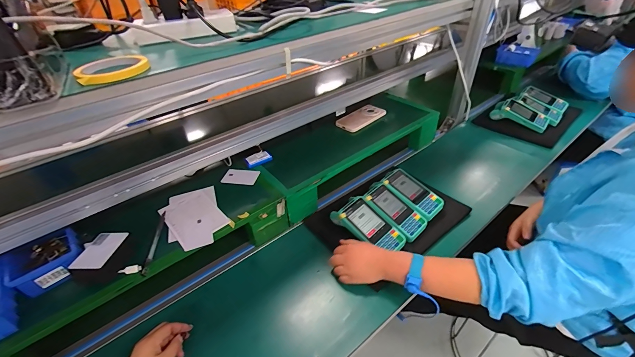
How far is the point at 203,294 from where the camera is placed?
1.935ft

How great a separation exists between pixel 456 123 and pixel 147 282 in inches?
40.46

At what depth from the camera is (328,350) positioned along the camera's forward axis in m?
0.50

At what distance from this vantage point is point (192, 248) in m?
0.54

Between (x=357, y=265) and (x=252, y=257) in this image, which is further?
(x=252, y=257)

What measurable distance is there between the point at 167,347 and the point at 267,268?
22.4 cm

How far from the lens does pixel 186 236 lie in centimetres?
56.6

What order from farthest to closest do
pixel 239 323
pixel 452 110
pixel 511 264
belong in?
1. pixel 452 110
2. pixel 239 323
3. pixel 511 264

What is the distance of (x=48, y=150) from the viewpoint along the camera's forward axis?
0.37 metres

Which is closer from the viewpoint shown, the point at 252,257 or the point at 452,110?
the point at 252,257

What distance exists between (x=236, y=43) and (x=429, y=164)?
0.66 meters

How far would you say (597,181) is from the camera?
51.1 cm

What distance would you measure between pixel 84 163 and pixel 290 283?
0.54 metres

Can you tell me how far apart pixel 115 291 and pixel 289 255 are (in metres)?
0.33

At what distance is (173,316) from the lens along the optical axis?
1.803 feet

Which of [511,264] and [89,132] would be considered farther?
[511,264]

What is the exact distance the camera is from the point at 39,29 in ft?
1.62

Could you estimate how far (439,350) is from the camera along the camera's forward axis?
3.786 ft

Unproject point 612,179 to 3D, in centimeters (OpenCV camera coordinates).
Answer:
(48.7, 0.2, 48.0)

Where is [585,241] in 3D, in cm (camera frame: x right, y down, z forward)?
(40.3, 9.5, 43.7)

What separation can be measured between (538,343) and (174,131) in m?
1.07

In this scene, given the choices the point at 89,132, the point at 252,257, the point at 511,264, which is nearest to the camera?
the point at 89,132

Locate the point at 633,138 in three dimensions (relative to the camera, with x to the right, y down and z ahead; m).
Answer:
(0.618, -0.078, 0.570)
